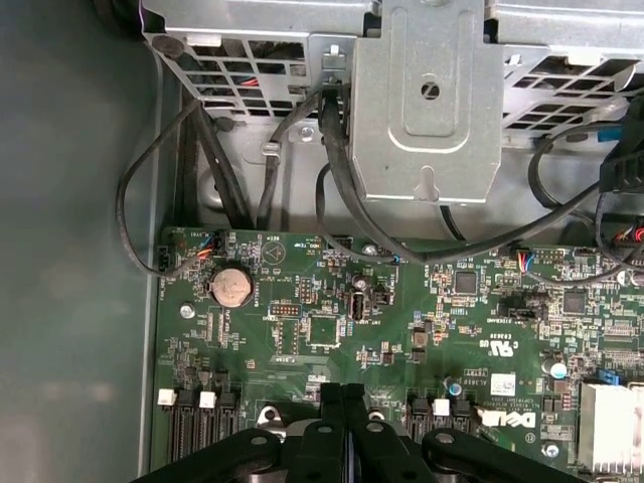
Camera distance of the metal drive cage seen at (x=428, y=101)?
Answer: Roughly 129 millimeters.
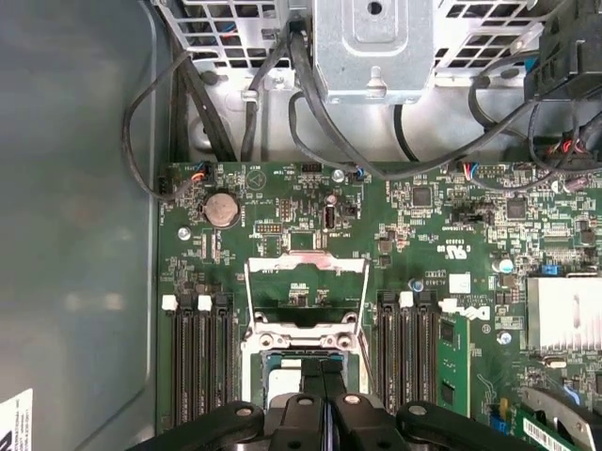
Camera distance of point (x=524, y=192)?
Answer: Roughly 229 millimeters.
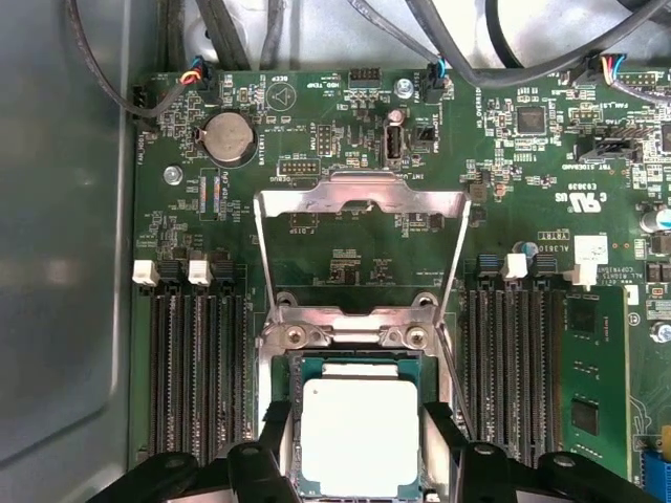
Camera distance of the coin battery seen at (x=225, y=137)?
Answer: Roughly 165 millimeters.
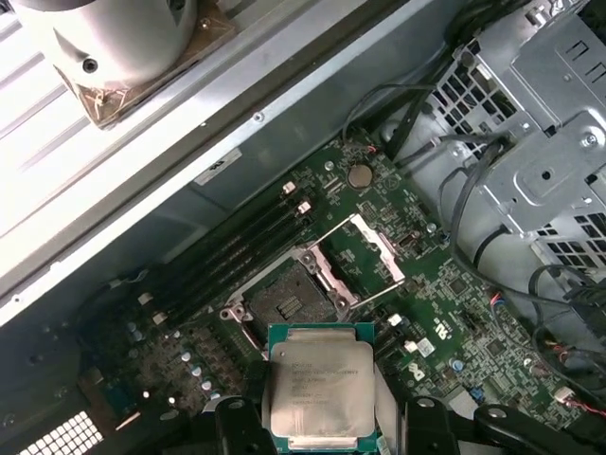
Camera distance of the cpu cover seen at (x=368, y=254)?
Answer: Roughly 316 millimeters.
